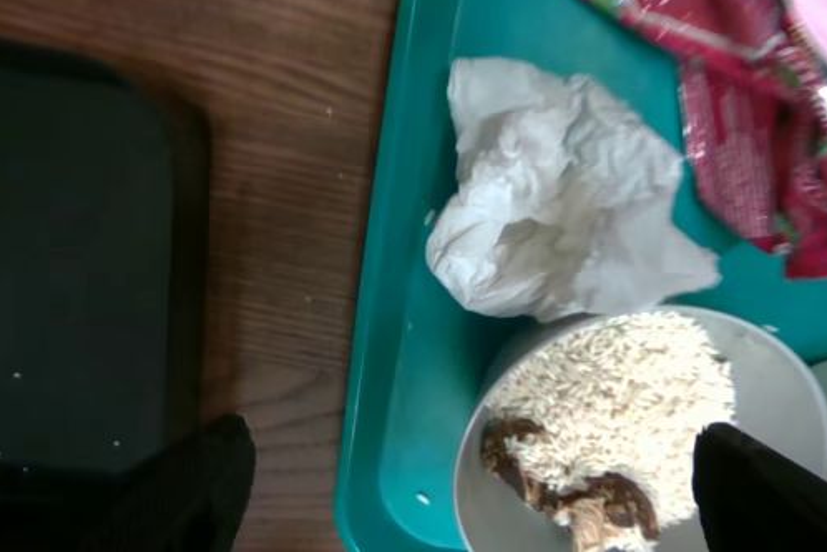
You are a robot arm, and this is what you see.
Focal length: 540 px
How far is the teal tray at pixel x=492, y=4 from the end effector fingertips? About 136 mm.
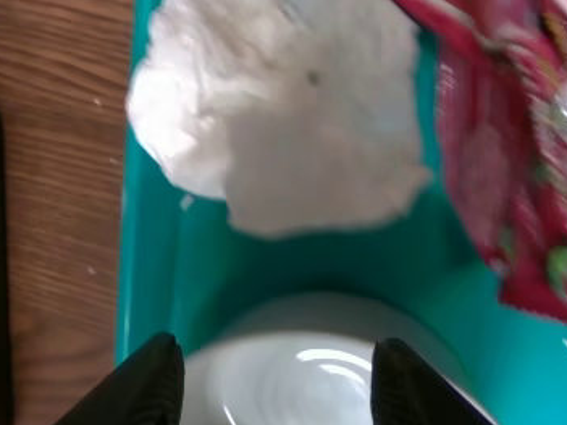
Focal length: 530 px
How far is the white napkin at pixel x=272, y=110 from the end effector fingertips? About 69 mm.
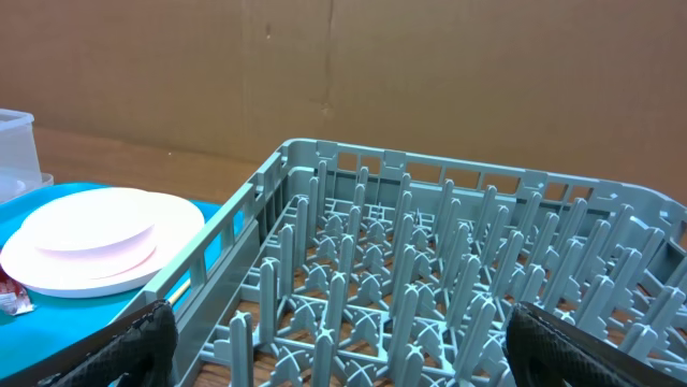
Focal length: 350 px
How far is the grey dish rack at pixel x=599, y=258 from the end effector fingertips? About 430 mm.
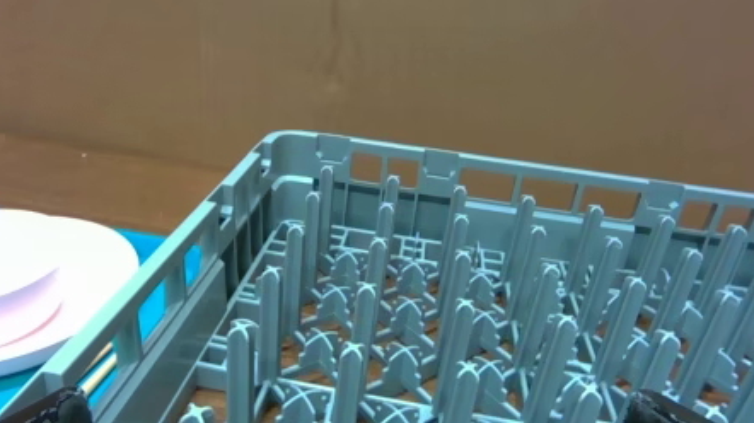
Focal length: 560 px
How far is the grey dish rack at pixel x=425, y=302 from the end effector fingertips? About 334 mm.
